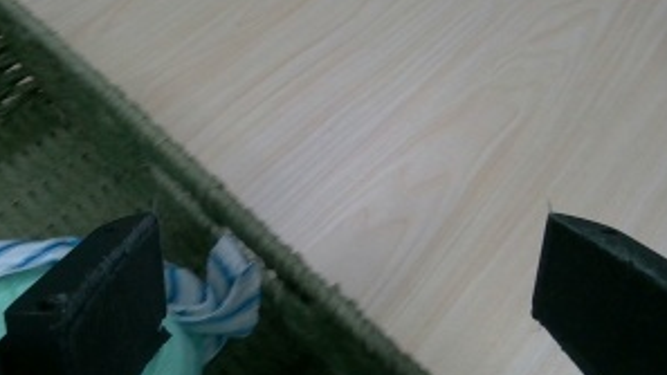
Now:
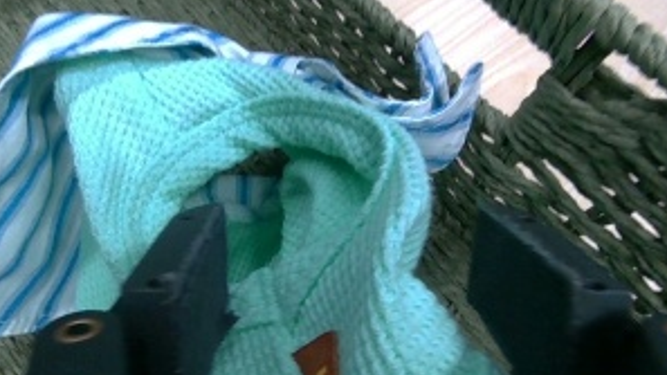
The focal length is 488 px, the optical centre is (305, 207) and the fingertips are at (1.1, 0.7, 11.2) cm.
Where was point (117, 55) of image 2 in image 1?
out of view
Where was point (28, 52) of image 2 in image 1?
out of view
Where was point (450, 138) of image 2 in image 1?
[241, 318]
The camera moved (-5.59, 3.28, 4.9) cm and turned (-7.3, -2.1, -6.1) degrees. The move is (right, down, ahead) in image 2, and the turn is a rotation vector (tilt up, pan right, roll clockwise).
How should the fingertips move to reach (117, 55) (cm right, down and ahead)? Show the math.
In image 1: out of view, so can't triangulate
Depth ≈ 13.1 cm
Right of the camera = (x − centre x) × depth ÷ focal length = (117 − 305) × 13.1 ÷ 488 = -5.0 cm
Down from the camera = (y − centre y) × depth ÷ focal length = (55 − 207) × 13.1 ÷ 488 = -4.1 cm
Offset = (right, down, depth) − fingertips = (-5.0, -4.1, 13.1) − (1.1, 0.7, 11.2) = (-6.1, -4.8, 1.9) cm
Would the fingertips close on that exact spot? no
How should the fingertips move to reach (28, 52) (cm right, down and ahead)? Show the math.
In image 1: out of view, so can't triangulate
Depth ≈ 12.4 cm
Right of the camera = (x − centre x) × depth ÷ focal length = (28 − 305) × 12.4 ÷ 488 = -7.0 cm
Down from the camera = (y − centre y) × depth ÷ focal length = (52 − 207) × 12.4 ÷ 488 = -3.9 cm
Offset = (right, down, depth) − fingertips = (-7.0, -3.9, 12.4) − (1.1, 0.7, 11.2) = (-8.1, -4.6, 1.2) cm
Would the fingertips close on that exact spot? no
